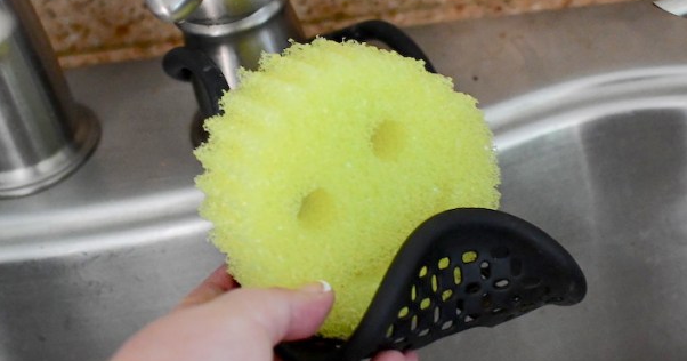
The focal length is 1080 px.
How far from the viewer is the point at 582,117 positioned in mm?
570

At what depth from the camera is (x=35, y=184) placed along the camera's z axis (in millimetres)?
598

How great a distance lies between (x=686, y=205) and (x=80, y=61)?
0.38m

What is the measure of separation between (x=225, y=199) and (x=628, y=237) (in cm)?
27

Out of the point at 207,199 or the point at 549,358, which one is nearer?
the point at 207,199

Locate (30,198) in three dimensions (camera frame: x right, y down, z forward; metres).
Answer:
(-0.17, 0.01, 0.60)

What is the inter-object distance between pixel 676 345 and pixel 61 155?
0.36m

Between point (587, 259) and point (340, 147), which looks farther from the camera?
point (587, 259)

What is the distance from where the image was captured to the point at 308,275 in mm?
432

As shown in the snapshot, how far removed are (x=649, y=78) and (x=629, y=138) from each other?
0.04m

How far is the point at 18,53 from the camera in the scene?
567 mm

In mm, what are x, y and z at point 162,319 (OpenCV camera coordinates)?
(-66, 51, 398)

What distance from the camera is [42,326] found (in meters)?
0.60

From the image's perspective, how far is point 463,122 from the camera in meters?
0.45

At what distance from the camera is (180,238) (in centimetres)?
57

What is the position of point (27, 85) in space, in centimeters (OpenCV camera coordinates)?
(-17, -5, 58)

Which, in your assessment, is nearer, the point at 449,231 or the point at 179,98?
the point at 449,231

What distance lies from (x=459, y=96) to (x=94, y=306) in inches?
9.8

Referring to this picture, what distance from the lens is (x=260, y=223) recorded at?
417 millimetres

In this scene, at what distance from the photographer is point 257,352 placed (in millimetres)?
388

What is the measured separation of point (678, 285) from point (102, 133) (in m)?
0.34
